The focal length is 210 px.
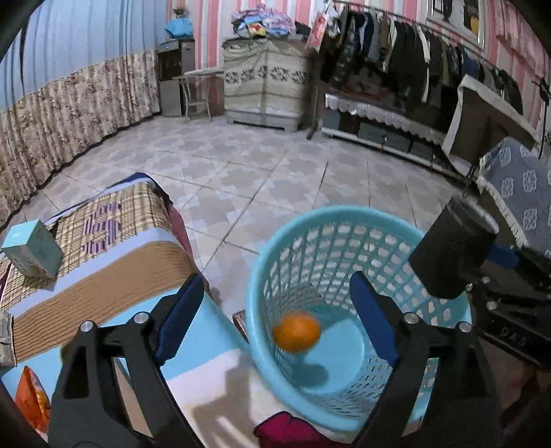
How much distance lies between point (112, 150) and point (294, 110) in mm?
1798

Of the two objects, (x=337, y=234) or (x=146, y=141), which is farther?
(x=146, y=141)

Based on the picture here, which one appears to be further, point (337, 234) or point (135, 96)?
point (135, 96)

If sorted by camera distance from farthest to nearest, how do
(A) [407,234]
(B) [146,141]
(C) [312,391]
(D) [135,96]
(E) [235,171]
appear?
1. (D) [135,96]
2. (B) [146,141]
3. (E) [235,171]
4. (C) [312,391]
5. (A) [407,234]

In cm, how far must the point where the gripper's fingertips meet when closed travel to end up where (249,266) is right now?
67.5

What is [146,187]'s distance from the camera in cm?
31.4

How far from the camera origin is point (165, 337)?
6.2 centimetres

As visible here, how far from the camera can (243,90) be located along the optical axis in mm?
1684

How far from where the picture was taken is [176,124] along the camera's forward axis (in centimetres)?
198.1

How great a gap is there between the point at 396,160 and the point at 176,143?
76.55 inches

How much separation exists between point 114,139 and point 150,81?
878 millimetres

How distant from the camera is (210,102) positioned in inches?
85.41

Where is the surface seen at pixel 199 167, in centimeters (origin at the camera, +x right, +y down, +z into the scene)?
(-49.2, -34.0, 130.2)

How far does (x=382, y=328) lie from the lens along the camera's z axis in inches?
2.71

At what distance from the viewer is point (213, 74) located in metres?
1.777

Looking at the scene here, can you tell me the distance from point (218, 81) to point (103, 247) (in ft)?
7.985

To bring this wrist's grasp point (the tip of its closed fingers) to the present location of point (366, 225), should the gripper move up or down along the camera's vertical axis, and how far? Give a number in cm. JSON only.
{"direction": "up", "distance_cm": 2.7}

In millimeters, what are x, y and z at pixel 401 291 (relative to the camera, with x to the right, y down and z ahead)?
(190, 109, 269)

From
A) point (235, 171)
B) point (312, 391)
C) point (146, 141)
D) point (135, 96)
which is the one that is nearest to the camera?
point (312, 391)

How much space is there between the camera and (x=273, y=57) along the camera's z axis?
1.407 metres

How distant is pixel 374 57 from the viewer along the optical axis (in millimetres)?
1076

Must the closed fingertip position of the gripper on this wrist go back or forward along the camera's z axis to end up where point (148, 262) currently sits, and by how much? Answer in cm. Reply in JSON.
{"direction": "forward", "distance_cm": 7.0}

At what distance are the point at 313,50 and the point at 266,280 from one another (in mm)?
1785

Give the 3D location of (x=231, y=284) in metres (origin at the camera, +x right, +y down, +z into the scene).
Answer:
(-0.154, 0.230, 0.719)

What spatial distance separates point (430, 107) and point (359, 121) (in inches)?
26.32

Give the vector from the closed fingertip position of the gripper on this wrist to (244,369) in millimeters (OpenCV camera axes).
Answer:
(-24, 83, 6)

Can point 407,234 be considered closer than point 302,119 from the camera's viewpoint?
Yes
